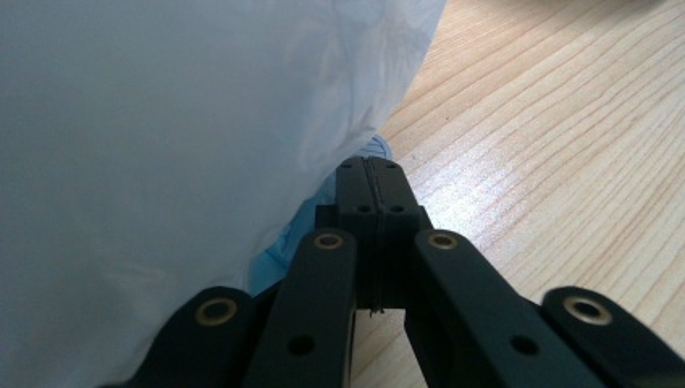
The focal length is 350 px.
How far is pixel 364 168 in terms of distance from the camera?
0.11m

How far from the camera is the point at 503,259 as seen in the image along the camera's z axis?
0.13 metres

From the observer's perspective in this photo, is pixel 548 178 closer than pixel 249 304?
No

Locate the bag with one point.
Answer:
(162, 122)

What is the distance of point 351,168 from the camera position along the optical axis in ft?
0.35

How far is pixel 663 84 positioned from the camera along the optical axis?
0.17 meters

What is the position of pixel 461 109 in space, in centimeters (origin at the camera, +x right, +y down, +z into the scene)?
(5.8, -4.2, 17.1)

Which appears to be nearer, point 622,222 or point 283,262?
point 283,262

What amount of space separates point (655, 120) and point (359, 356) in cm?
17.2

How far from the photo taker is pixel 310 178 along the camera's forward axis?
0.12 meters

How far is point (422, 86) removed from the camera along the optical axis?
7.11 inches

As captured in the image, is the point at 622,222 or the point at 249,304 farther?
the point at 622,222

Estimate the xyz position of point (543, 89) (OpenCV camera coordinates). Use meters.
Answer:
(0.101, -0.053, 0.176)

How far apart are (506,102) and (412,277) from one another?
129 mm

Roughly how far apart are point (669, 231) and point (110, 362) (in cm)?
19.6

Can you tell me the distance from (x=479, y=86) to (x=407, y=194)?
11.7 centimetres

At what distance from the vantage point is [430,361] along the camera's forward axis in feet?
0.23

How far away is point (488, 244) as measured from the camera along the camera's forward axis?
131 mm
